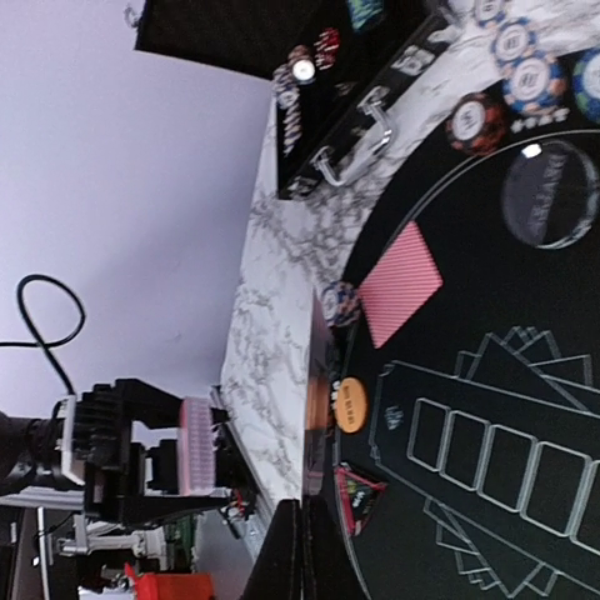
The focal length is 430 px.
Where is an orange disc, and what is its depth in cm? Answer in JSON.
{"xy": [353, 403], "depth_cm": 36.6}
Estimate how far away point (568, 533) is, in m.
0.168
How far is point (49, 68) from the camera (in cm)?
58.4
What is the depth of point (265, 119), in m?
0.732
